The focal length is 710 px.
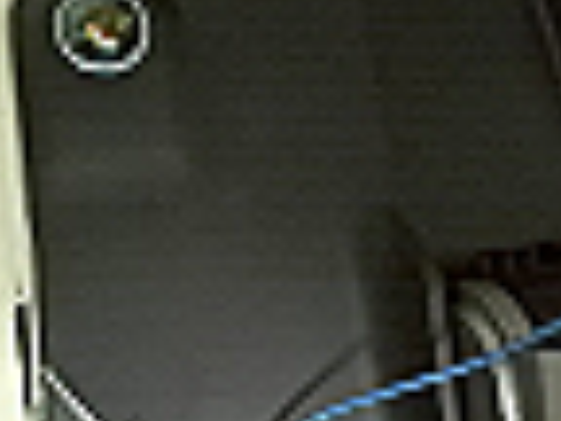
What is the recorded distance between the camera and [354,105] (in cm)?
46.9

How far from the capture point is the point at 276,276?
44.7 cm

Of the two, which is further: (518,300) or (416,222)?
(416,222)

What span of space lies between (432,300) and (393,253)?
1.77 inches

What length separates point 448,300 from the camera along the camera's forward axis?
1.384ft

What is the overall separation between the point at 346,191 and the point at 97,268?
15.7 cm

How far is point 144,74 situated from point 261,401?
21.2 centimetres

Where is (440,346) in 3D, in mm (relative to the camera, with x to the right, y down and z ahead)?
(95, 81, 416)

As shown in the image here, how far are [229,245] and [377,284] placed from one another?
0.096 meters

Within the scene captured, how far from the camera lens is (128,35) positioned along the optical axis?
1.453ft

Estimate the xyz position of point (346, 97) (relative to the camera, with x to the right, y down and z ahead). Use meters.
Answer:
(0.045, -0.076, 0.470)

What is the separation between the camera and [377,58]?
20.29 inches

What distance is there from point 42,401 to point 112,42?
21.1cm

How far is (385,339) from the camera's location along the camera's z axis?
44.3cm

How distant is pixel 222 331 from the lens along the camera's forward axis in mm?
440

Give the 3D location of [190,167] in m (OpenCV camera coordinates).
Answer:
(-0.054, -0.027, 0.452)

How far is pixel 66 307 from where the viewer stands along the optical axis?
1.424ft

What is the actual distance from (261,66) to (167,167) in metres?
0.089

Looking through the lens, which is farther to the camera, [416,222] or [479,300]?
[416,222]

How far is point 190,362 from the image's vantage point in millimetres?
438
